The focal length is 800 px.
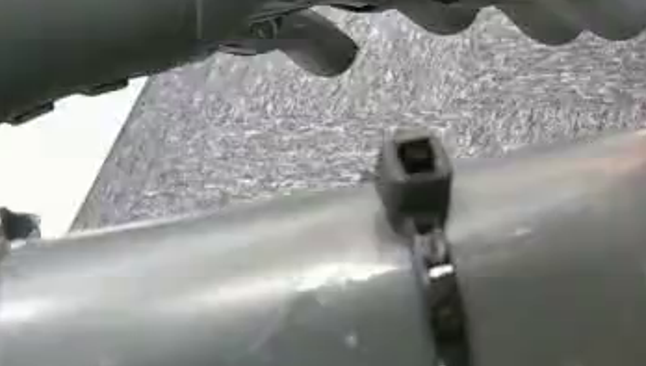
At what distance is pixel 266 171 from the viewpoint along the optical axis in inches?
35.65

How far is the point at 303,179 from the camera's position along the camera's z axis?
2.834 ft

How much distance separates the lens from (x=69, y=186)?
108.2cm

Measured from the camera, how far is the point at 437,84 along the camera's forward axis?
80.8cm

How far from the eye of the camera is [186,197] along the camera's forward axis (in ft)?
3.176

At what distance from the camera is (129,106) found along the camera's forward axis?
1121mm

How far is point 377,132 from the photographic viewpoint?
0.826 m

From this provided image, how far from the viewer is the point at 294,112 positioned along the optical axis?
92.4cm
